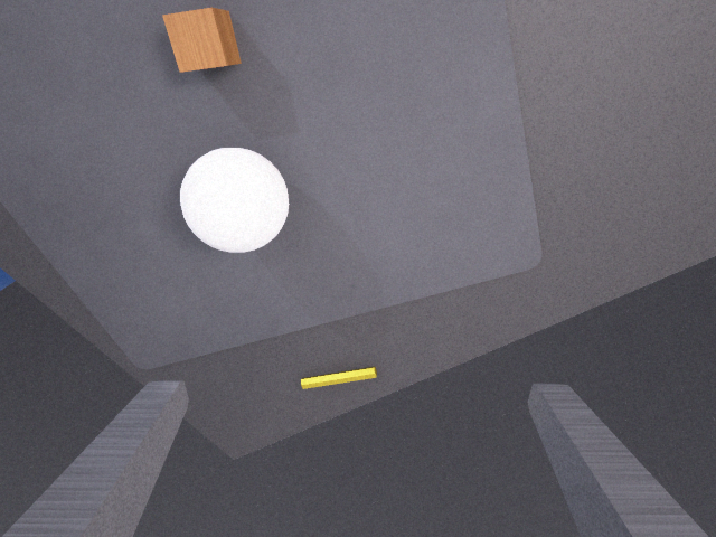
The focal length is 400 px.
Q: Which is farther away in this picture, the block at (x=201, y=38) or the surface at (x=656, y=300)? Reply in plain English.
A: Of the pair the block at (x=201, y=38) and the surface at (x=656, y=300), the one farther out is the surface at (x=656, y=300).
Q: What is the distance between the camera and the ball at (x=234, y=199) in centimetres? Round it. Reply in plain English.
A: Seen from the camera, the ball at (x=234, y=199) lies at a depth of 19 cm.
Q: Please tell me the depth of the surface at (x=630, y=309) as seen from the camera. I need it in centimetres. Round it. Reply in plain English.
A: The surface at (x=630, y=309) sits 139 cm from the camera.
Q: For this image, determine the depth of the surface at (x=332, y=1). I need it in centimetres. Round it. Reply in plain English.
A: The camera is separated from the surface at (x=332, y=1) by 20 cm.
